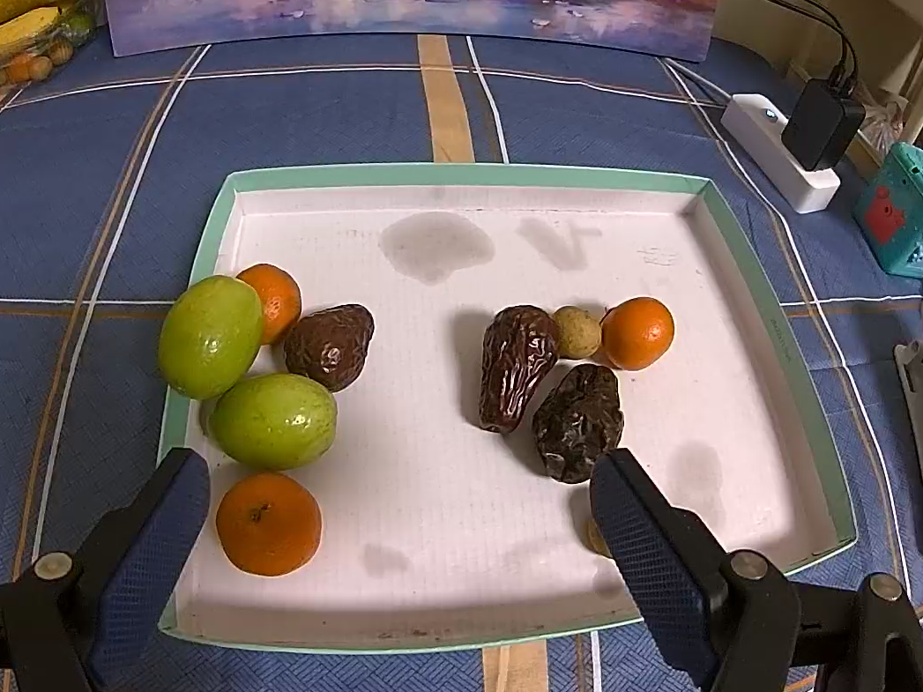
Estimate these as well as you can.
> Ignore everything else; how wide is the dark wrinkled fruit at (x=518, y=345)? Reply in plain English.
About 3 cm, judging by the image.
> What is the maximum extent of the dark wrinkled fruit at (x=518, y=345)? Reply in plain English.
Probably 5 cm.
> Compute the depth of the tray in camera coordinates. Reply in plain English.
I'd say 20 cm.
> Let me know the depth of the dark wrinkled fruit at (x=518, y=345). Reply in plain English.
Around 22 cm.
